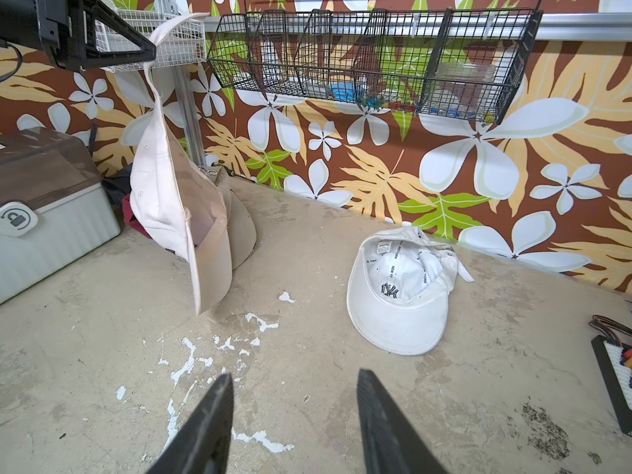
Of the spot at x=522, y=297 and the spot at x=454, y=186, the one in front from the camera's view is the spot at x=522, y=297.
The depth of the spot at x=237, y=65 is 68.3 centimeters.
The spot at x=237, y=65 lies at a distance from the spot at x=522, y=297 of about 80.3 centimeters.
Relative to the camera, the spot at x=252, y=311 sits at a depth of 46.2 centimeters.
